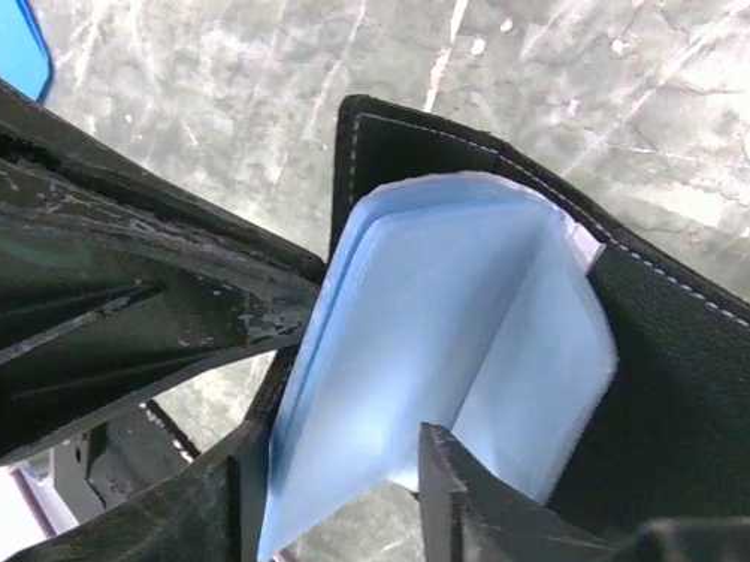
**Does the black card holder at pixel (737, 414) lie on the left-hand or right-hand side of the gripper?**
right

